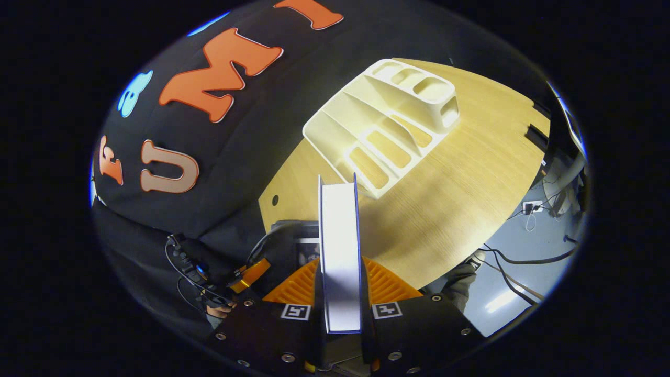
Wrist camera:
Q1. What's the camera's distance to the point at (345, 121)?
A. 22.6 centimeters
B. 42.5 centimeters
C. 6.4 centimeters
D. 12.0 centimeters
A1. B

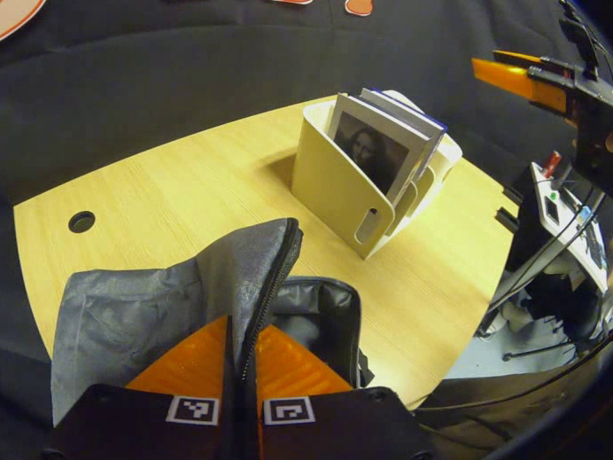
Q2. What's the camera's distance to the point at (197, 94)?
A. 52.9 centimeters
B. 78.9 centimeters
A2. A

